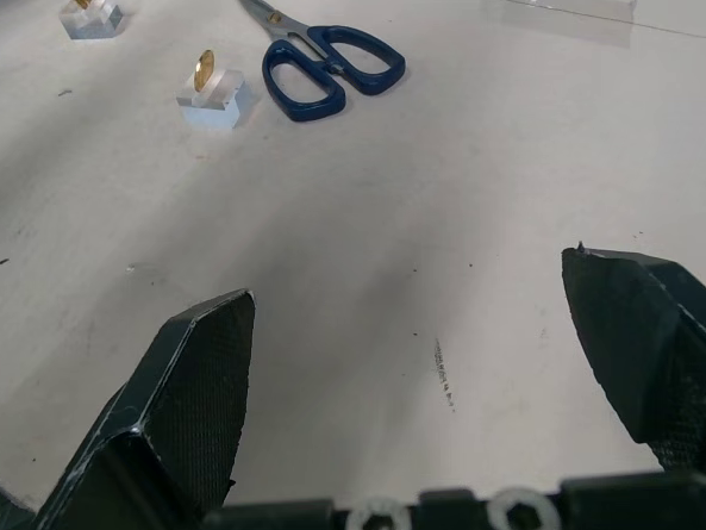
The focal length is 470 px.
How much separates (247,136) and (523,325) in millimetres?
169

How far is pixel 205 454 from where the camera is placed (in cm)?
7.2

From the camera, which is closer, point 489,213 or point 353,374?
point 353,374

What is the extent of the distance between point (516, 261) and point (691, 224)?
0.091m

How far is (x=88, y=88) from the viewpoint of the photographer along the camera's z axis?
27.4cm

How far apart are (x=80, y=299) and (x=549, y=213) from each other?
215 mm

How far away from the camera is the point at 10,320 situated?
0.192 metres

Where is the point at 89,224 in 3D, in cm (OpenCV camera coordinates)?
(-12.3, -1.9, 22.0)

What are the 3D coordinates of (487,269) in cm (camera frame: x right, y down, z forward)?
(5.9, 0.2, 20.7)

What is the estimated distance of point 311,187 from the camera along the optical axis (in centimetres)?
23.3

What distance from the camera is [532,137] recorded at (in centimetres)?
25.6

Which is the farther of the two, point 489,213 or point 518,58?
point 518,58

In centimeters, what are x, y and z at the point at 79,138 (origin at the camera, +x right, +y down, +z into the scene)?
(-14.7, -6.8, 25.1)

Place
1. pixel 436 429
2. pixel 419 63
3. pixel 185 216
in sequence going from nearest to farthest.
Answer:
pixel 436 429, pixel 185 216, pixel 419 63

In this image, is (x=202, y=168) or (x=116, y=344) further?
(x=202, y=168)

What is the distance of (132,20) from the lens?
0.313 meters

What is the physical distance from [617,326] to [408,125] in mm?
200

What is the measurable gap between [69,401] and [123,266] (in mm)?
61

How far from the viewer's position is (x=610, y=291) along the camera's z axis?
8.2 centimetres

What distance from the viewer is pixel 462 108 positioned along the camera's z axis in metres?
0.269

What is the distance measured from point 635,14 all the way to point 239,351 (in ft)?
1.243

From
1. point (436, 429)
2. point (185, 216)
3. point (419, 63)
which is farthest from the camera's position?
point (419, 63)

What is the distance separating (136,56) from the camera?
291 millimetres
